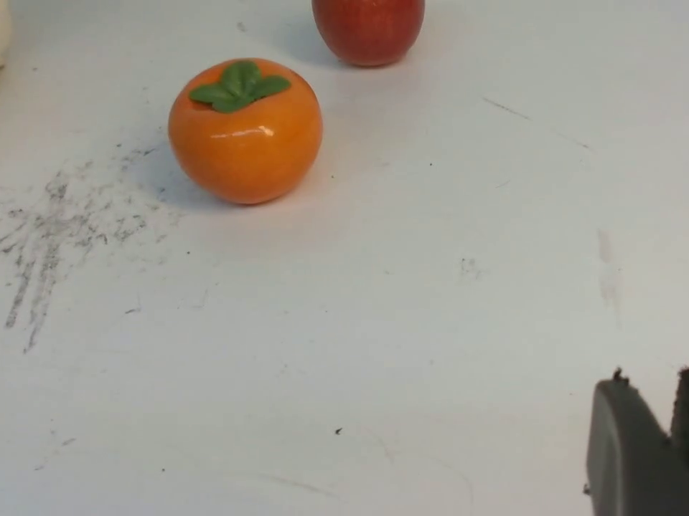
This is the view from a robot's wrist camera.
What's the range from the camera to point x=618, y=438? Tell me briefly.
The camera is 8.7 centimetres from point x=618, y=438.
What depth would a depth sensor at the camera report for point x=434, y=430? Tell me briefly.
Roughly 25.2 centimetres from the viewpoint.
Let me know the depth of point x=26, y=39. Tell me briefly.
61.2 centimetres from the camera.
From the camera, how far is point x=300, y=213? Tell me briefly.
I'd estimate 36.8 centimetres.
